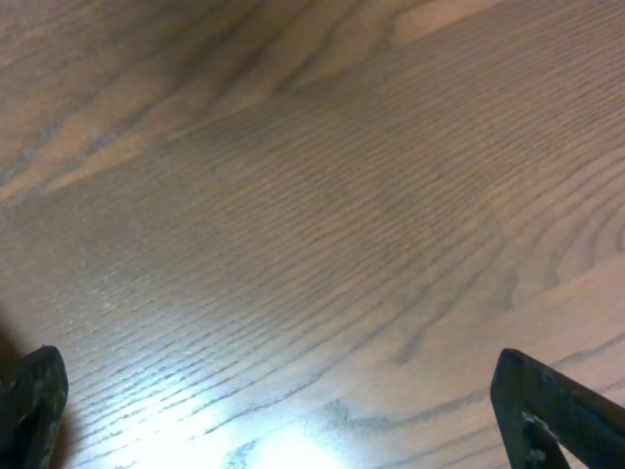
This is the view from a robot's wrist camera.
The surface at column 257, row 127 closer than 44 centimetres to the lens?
Yep
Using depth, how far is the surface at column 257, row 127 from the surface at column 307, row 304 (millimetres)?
109 millimetres
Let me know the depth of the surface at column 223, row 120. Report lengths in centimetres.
24.0 centimetres
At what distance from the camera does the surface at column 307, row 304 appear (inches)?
10.0 inches
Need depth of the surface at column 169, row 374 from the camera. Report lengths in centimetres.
23.8 centimetres
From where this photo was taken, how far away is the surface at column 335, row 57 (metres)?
0.253 metres
